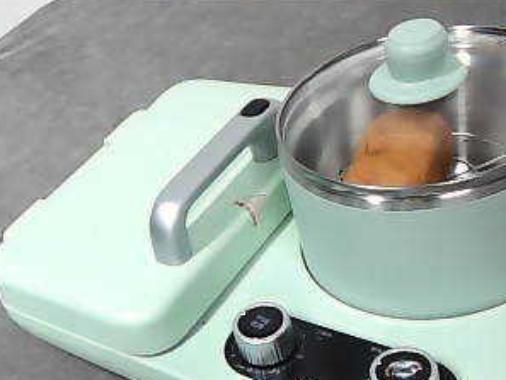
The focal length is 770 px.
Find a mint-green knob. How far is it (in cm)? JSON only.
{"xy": [419, 72], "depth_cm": 39.1}
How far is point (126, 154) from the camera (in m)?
0.582
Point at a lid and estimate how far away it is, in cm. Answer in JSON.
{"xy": [433, 115], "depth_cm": 41.4}
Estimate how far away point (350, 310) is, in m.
0.448
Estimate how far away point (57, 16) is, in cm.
107.6
